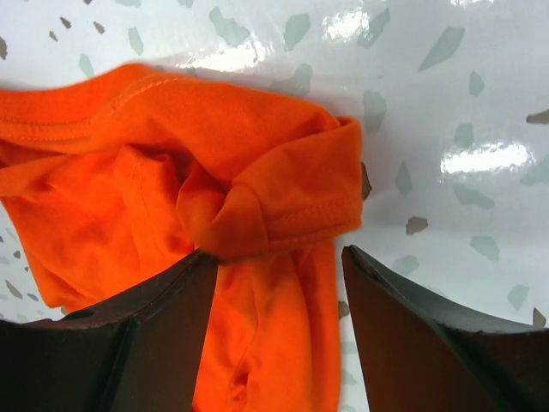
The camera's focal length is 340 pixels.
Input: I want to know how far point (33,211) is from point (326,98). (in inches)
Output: Estimated: 8 in.
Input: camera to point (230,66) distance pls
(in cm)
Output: It's 15 cm away.
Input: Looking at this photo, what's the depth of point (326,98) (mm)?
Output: Approximately 143 mm.
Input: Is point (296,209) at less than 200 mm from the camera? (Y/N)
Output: Y.
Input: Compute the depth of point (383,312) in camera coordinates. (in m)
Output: That's 0.09 m.
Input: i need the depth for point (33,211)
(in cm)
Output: Point (33,211) sits about 21 cm away.
